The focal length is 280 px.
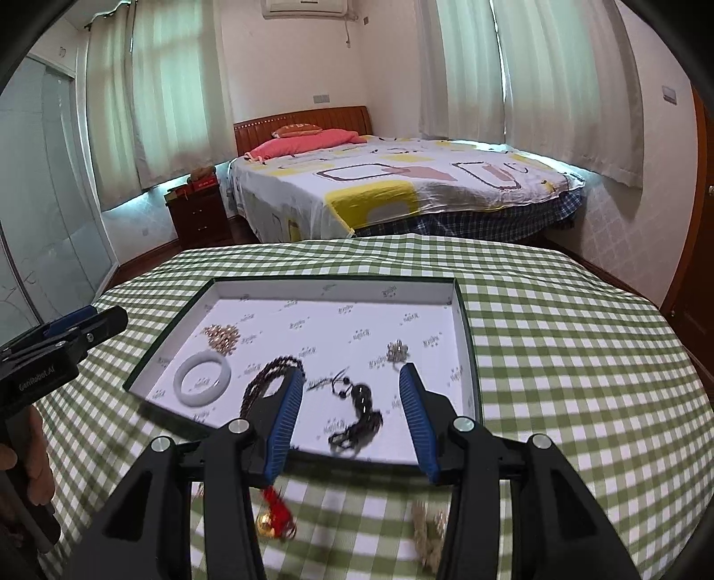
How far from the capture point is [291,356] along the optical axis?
0.840 ft

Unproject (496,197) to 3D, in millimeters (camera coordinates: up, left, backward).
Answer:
(341, -461, -717)

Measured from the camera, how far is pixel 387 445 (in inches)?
7.37

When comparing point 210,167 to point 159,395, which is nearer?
point 159,395

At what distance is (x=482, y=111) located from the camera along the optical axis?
124.4cm

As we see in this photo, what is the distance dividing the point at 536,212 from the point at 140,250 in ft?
9.630

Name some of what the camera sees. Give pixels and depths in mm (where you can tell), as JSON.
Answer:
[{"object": "green-and-white checked tablecloth", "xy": [557, 357], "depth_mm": 224}, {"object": "shallow white-lined tray", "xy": [335, 286], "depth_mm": 332}, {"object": "pale jade bangle", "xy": [203, 378]}]

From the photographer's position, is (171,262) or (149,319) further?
(171,262)

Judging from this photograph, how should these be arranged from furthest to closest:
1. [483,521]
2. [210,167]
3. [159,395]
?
[210,167] > [159,395] > [483,521]

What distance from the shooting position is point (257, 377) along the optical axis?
0.242 metres

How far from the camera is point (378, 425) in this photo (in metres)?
0.200

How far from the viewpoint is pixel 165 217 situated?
1.989 meters

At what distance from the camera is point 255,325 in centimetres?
32.0

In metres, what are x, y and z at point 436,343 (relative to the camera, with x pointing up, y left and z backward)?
(-0.038, -0.088, -0.265)

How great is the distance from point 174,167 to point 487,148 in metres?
2.431

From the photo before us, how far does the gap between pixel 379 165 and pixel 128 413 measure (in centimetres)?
89.1

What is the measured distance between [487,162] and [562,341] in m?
1.007

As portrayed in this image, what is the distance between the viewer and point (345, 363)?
259 mm
